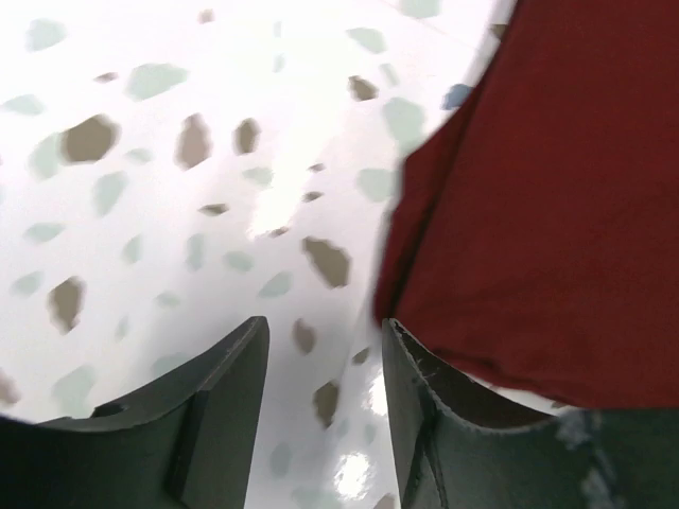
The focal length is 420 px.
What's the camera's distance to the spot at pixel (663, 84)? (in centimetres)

18.6 cm

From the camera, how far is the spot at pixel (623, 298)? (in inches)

6.7 in

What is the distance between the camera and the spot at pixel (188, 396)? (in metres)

0.079 m

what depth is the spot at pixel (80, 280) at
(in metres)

0.155 m

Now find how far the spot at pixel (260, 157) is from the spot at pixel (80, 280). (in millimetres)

83 mm

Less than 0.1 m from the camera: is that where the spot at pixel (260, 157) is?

no

